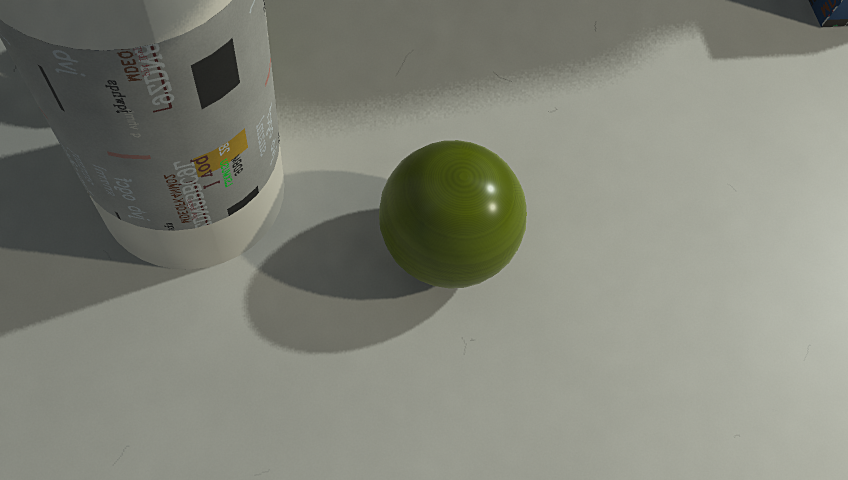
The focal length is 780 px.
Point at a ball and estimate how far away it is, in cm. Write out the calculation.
Pixel: (452, 214)
Edges: (387, 247), (518, 181)
Span in pixels = √((518 − 387)² + (247 − 181)²) = 147 px
Real span ≈ 6.4 cm
Distance from the camera = focal length × real span / span in pixels = 780 × 6.4 / 147 = 34.0 cm
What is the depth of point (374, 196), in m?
0.392
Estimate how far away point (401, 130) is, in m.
0.411
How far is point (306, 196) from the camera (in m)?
0.388
